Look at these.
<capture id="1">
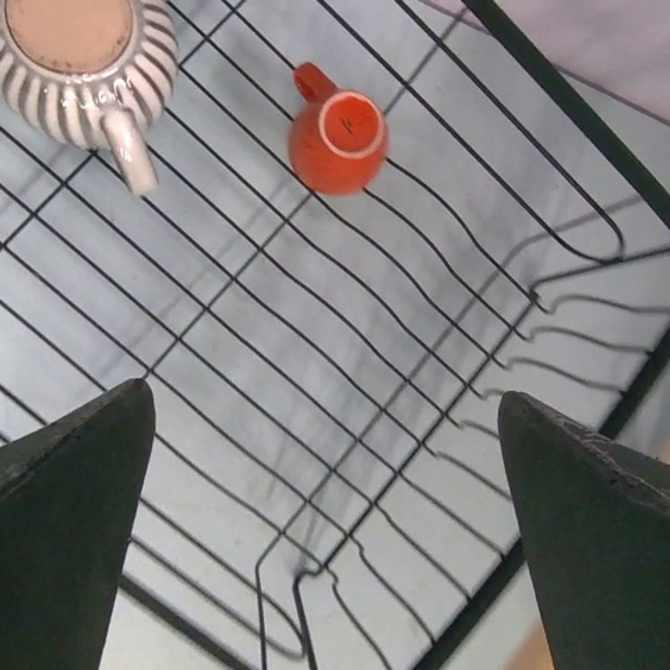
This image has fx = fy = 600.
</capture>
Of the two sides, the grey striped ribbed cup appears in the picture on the left.
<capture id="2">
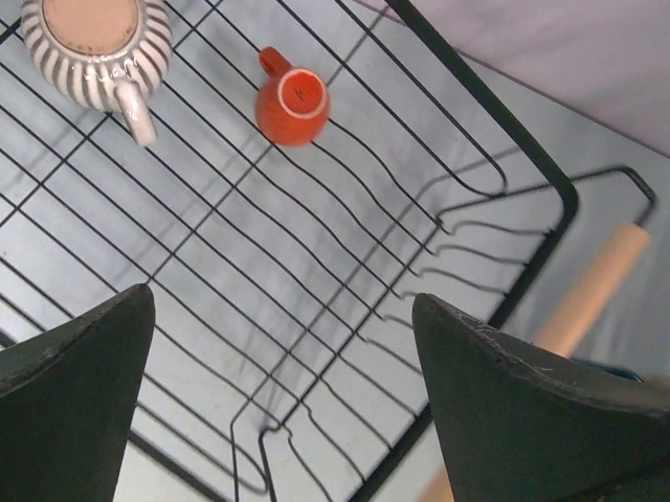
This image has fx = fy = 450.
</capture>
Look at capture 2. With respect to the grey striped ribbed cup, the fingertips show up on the right side of the frame.
